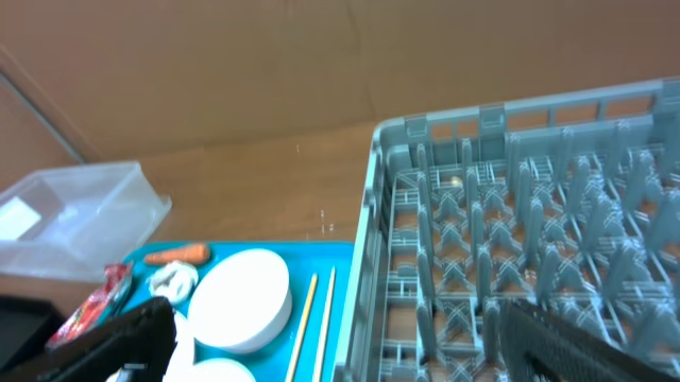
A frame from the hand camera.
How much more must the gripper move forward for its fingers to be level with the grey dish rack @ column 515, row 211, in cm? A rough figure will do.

approximately 29 cm

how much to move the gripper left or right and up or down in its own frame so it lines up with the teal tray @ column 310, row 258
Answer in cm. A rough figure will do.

4 cm to the left, 20 cm down

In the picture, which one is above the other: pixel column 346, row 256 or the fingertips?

pixel column 346, row 256

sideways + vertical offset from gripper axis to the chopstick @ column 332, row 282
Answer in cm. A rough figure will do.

1 cm to the left, 21 cm down

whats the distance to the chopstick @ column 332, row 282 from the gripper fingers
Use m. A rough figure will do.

approximately 0.33 m

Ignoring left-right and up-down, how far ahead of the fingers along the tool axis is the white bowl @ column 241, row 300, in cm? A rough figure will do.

approximately 23 cm

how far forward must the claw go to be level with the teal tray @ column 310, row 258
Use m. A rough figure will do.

approximately 0.31 m

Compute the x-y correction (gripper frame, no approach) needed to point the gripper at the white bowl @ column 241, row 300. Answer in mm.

108 mm to the left, 202 mm down

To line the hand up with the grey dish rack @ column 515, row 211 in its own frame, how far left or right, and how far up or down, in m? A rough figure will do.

0.21 m to the right, 0.12 m down

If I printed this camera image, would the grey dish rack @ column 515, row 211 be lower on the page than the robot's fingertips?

no

